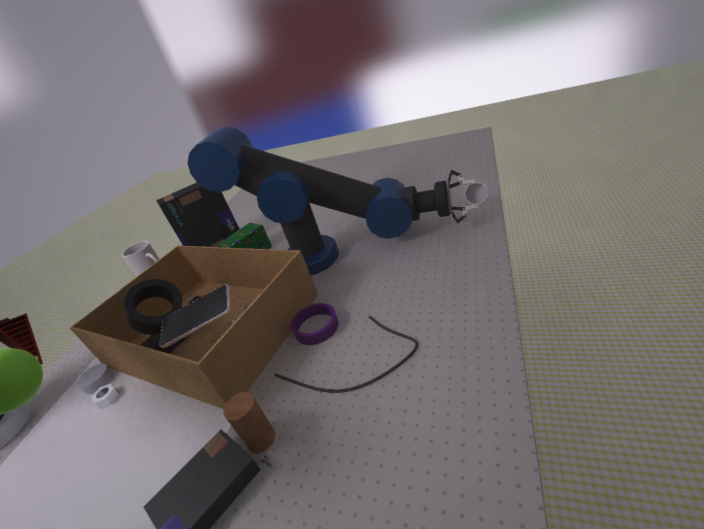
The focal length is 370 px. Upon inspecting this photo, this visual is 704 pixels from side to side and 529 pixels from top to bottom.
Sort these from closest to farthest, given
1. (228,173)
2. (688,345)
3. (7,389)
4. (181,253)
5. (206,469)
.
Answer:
(7,389) < (206,469) < (228,173) < (181,253) < (688,345)

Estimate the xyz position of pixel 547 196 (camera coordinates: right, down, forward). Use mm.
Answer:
(1231, -428, 2361)

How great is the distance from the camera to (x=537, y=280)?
1785 millimetres

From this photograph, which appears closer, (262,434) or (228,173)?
(262,434)

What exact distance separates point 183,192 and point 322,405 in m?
0.702

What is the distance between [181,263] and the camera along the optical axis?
0.959m

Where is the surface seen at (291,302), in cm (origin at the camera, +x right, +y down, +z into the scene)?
(-12.2, 7.7, 74.2)

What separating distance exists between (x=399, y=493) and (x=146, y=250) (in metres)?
0.915

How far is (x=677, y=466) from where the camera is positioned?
1061mm

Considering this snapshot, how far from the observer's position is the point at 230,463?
1.672ft

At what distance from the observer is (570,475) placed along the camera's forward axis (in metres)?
1.107

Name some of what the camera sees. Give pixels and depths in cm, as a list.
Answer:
- nut [105,396]: 70.1 cm
- box [201,492]: 48.6 cm

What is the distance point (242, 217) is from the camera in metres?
1.326

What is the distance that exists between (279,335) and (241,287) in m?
0.268

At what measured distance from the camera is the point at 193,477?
50.6cm

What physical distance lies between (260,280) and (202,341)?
0.186 metres

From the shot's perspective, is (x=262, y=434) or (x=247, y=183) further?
(x=247, y=183)

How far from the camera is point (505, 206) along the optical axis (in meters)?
2.396
